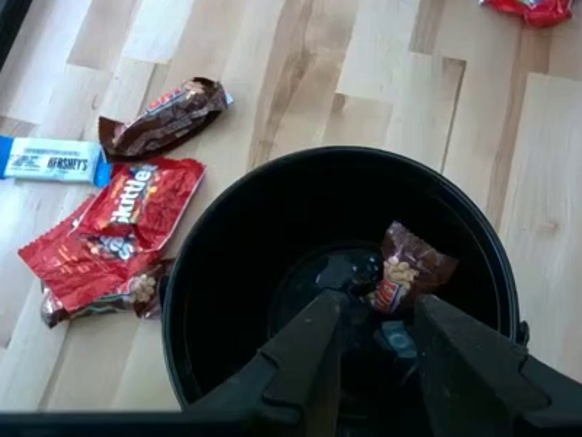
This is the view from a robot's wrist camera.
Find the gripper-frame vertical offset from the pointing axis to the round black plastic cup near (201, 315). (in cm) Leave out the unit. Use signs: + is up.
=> -5.8
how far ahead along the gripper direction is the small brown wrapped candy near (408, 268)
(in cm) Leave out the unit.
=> 12.5
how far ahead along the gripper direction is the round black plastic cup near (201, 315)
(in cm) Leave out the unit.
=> 9.9
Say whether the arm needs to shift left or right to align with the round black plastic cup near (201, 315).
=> left
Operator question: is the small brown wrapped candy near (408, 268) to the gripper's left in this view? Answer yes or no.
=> no
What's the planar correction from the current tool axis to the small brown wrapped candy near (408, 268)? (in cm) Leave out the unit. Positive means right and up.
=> (2.6, -4.5)
